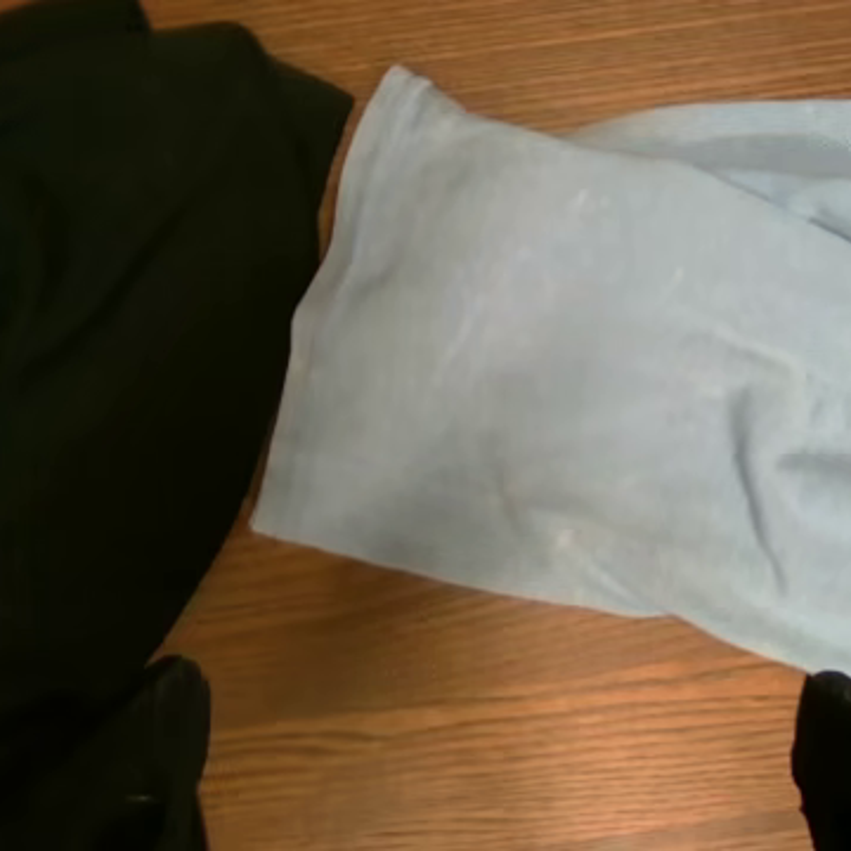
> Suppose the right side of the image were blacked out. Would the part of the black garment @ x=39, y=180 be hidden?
no
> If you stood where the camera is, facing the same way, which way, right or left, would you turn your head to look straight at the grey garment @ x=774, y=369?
right
